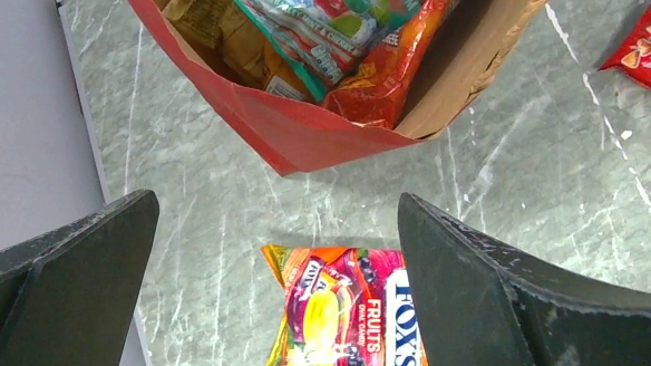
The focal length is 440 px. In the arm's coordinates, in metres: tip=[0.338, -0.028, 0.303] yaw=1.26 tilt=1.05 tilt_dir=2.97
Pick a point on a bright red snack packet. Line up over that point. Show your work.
Bright red snack packet: at (350, 331)
Spot straight below the gripper: (373, 215)
Offset right in the image ~ -0.019 m
Offset up in the image ~ -0.102 m
Image right, in the arm's axes = (cos(yaw), sin(yaw)) = (cos(1.26), sin(1.26)) = (0.306, 0.952)
Image up, in the arm's axes = (-sin(yaw), cos(yaw)) = (-0.952, 0.306)
Move = offset right * image right + offset up * image up = -0.019 * (0.306, 0.952) + (-0.102) * (-0.952, 0.306) = (0.091, -0.049) m
New position = tip + move = (0.338, -0.028) + (0.091, -0.049) = (0.429, -0.077) m
Length of the move = sqrt(0.091**2 + (-0.049)**2) = 0.103 m
Lined up to begin with (within 0.02 m)? 0.103 >= 0.02, so no
